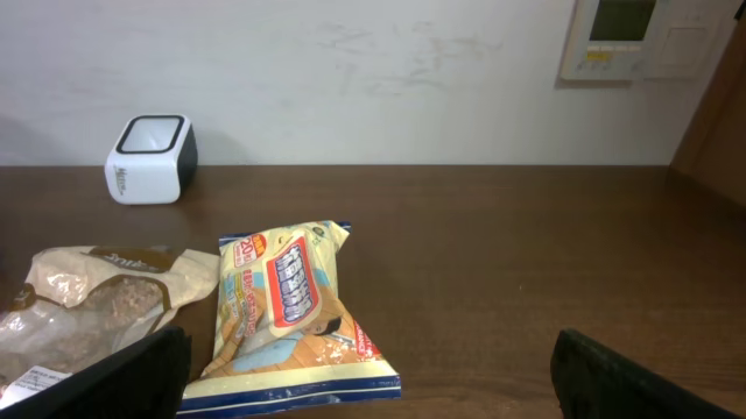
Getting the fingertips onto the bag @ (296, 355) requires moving 5cm left, 11cm down and 10cm forward.
